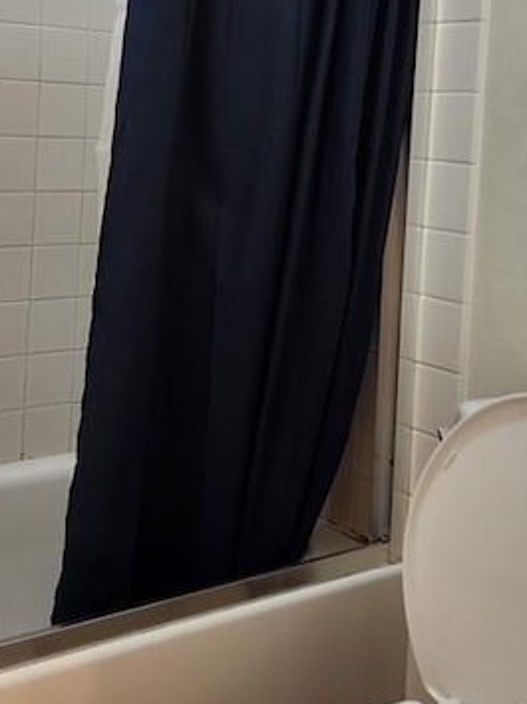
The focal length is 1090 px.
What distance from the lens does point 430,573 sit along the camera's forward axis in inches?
64.3

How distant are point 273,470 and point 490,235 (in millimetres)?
517

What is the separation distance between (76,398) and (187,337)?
702mm

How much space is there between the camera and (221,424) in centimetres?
178

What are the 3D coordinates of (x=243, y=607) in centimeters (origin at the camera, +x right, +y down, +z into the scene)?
(-3, 38, 174)

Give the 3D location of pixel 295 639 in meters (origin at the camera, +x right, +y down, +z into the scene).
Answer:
(0.04, 0.44, 1.80)

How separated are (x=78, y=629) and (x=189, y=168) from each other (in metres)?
0.69

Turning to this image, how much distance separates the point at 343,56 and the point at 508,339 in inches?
20.3

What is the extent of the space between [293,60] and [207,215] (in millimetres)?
278

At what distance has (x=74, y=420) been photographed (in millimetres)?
2376

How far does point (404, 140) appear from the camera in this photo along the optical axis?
1.86 m

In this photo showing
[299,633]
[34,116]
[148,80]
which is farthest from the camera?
[34,116]

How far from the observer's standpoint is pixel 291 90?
169cm

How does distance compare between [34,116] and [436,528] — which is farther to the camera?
[34,116]

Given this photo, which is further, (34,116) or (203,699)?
(34,116)

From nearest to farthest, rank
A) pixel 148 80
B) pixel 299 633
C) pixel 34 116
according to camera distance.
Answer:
pixel 148 80, pixel 299 633, pixel 34 116

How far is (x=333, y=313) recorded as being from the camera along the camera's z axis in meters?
1.82

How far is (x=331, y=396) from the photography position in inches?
74.0

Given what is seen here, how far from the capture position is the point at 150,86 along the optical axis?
1533mm

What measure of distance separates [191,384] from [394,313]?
39 cm

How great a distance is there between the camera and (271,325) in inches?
70.3

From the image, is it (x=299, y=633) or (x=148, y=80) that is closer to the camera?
(x=148, y=80)

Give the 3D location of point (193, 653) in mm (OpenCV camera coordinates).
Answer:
(-105, 431, 1672)
